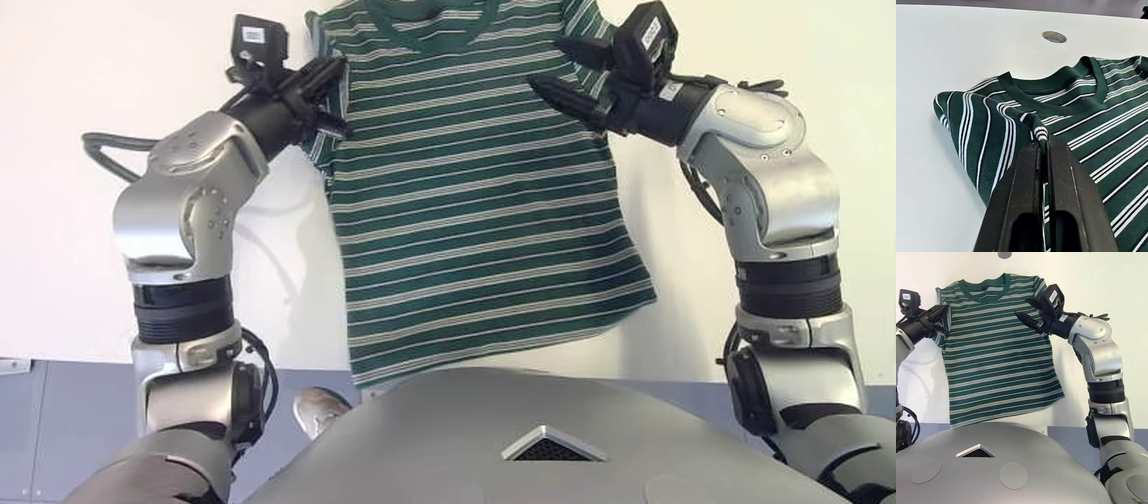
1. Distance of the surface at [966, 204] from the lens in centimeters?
14.0 cm.
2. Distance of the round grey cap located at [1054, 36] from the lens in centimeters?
35.7 cm.
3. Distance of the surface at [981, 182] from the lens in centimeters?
12.9 cm.
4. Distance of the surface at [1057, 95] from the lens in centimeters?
22.9 cm.
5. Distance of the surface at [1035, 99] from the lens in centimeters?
21.7 cm.
